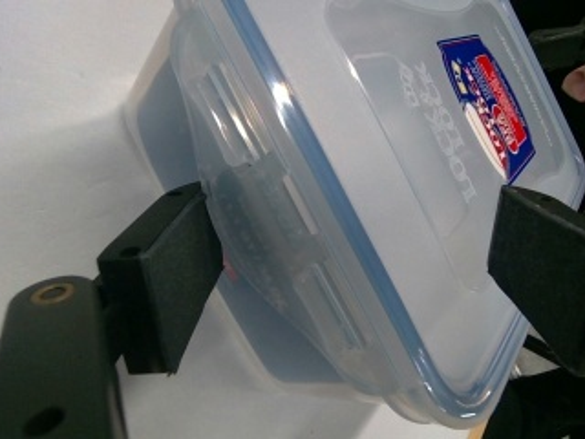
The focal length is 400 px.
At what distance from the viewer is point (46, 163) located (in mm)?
114

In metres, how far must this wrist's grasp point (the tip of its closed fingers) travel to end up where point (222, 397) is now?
0.070

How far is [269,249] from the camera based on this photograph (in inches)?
3.50

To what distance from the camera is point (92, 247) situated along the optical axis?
4.49 inches

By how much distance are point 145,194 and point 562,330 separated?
117 mm

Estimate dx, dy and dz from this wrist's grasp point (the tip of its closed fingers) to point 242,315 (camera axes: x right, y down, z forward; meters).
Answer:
(-0.030, 0.034, 0.019)

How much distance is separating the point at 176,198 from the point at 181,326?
3.0 centimetres

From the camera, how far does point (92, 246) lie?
114 millimetres

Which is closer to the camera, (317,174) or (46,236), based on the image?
(317,174)

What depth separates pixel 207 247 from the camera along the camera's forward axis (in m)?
0.099

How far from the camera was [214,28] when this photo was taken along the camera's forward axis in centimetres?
7.9

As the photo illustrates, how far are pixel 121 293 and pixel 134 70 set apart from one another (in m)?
0.092

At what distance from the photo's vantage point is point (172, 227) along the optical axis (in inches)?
3.28

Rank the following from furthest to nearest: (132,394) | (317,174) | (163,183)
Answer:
(163,183)
(132,394)
(317,174)

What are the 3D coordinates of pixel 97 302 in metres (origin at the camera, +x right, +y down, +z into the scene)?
(-0.033, 0.014, 0.072)

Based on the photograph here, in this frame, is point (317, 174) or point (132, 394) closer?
point (317, 174)

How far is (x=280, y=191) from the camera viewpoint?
8.2cm

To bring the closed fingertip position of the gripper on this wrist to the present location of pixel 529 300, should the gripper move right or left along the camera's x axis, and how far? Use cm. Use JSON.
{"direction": "right", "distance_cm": 4.1}

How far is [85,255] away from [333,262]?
2.83 inches

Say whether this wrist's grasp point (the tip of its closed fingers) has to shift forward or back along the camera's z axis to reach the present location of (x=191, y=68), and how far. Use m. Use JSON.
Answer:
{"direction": "back", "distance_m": 0.023}

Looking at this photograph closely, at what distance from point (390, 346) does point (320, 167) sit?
4.0 cm

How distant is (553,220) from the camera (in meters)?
0.080

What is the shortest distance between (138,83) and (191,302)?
0.075m

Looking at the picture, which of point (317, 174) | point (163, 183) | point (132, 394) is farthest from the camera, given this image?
point (163, 183)

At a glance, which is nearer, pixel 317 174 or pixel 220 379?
pixel 317 174

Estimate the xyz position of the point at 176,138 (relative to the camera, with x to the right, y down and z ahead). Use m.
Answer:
(-0.032, -0.023, 0.114)

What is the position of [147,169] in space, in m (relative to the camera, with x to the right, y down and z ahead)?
(-0.046, -0.016, 0.130)
